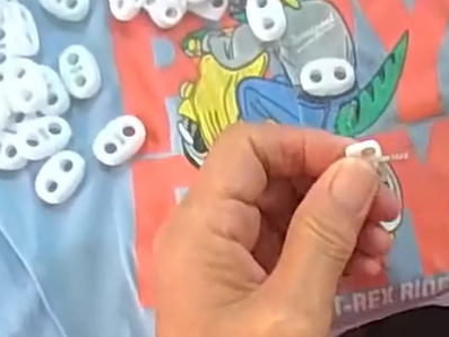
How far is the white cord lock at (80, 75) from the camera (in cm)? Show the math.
Edge pixels: (80, 45), (80, 99)
Actual size ~ 2.3 cm
Apparent size = 99 - 45 = 54 px
Focal length ~ 720 px
Distance from the camera = focal length * actual size / apparent size = 720 * 2.3 / 54 = 30.7 cm
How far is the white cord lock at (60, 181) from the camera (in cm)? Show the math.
Edge pixels: (76, 152), (43, 201)
Actual size ~ 2.4 cm
Apparent size = sqrt((76 - 43)**2 + (201 - 152)**2) = 59 px
Distance from the camera = focal length * actual size / apparent size = 720 * 2.4 / 59 = 29.3 cm
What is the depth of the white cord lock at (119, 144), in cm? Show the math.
Edge pixels: (140, 120), (99, 161)
Actual size ~ 2.4 cm
Apparent size = sqrt((140 - 99)**2 + (161 - 120)**2) = 58 px
Distance from the camera = focal length * actual size / apparent size = 720 * 2.4 / 58 = 29.8 cm
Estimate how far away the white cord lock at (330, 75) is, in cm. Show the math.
Edge pixels: (299, 78), (355, 78)
Actual size ~ 2.4 cm
Apparent size = 355 - 299 = 56 px
Distance from the camera = focal length * actual size / apparent size = 720 * 2.4 / 56 = 30.9 cm
